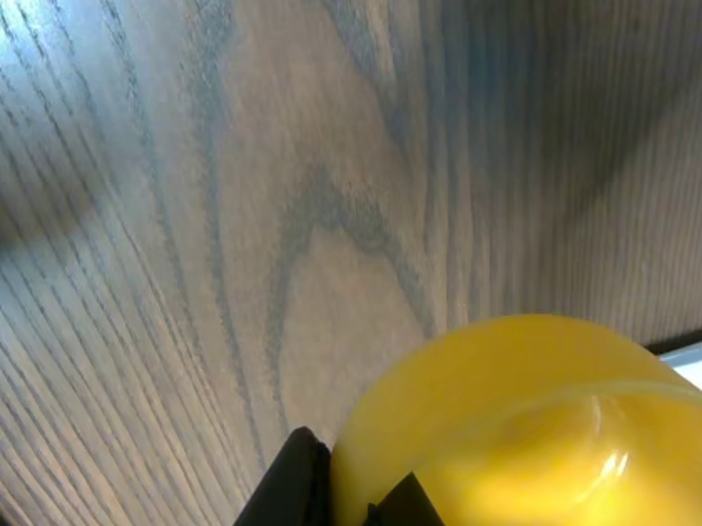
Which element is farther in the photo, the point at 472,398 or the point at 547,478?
the point at 547,478

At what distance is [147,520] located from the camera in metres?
0.242

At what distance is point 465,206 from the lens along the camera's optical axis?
0.204m

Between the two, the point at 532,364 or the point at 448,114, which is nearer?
the point at 532,364

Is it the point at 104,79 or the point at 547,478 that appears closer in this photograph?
the point at 547,478

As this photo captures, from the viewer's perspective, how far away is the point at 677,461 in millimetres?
107

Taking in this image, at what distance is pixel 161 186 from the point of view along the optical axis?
0.175 metres

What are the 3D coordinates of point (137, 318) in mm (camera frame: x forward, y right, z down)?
(195, -77, 20)

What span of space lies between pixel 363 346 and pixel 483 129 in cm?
9.7

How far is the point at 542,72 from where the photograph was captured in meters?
0.187

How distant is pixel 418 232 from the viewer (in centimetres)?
20.5

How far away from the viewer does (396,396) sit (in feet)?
0.273

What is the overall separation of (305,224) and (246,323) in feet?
0.149

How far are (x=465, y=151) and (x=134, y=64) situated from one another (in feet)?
0.366

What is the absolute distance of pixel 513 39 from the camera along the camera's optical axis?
179 millimetres

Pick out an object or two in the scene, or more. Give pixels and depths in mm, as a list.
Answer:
- scoop [555, 455]: 107 mm

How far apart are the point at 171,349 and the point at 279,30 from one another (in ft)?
0.394

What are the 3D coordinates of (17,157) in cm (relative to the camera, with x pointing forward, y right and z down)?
(16.1, -10.0, -3.2)
